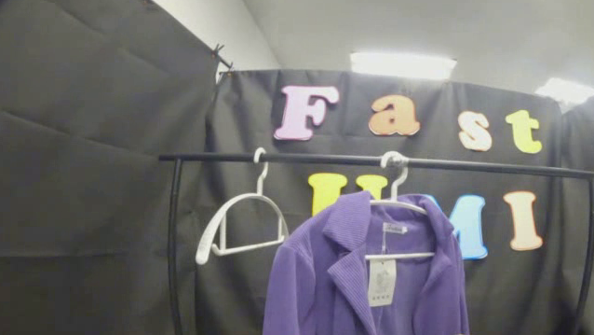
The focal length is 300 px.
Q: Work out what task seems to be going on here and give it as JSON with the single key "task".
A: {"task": "hanging clothing on a rack"}
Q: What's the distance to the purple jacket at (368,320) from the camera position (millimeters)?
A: Close to 350 millimeters.
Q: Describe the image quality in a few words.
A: Slightly soft and hazy, with bright overhead lights
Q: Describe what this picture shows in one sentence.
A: A purple jacket on a white hanger and an empty white hanger hang from a black rail, in front of a dark backdrop decorated with colorful letters.
